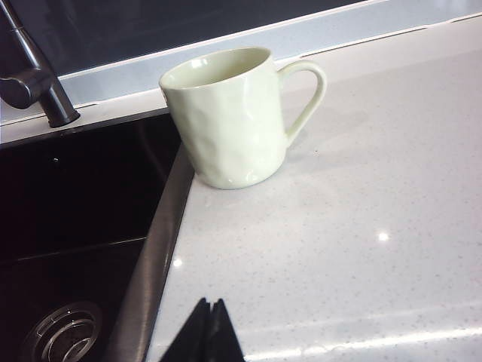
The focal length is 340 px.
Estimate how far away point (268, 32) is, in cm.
53.0
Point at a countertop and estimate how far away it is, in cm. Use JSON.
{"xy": [339, 225], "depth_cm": 22.4}
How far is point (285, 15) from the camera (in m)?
0.535
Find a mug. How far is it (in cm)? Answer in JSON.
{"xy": [230, 121], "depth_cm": 24.7}
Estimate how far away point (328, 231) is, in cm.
22.2
